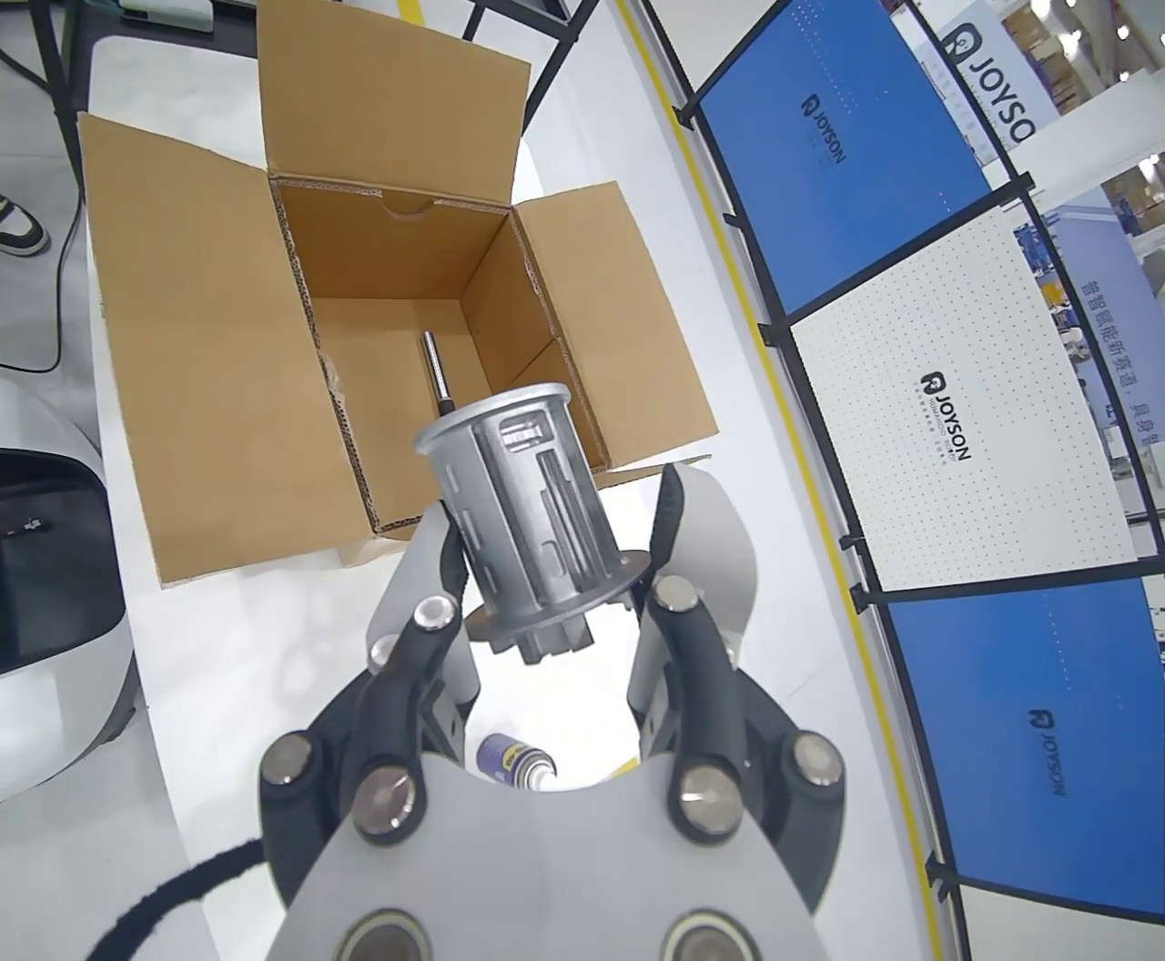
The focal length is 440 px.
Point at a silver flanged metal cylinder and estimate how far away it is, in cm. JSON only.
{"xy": [523, 510], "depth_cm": 10.6}
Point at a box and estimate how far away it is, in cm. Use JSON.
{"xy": [183, 319], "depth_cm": 25.4}
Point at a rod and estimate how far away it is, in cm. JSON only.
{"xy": [437, 364], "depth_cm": 51.8}
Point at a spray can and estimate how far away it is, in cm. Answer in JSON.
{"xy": [514, 759], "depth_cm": 39.4}
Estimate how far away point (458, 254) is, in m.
0.497
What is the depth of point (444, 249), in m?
0.481
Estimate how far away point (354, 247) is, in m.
0.432
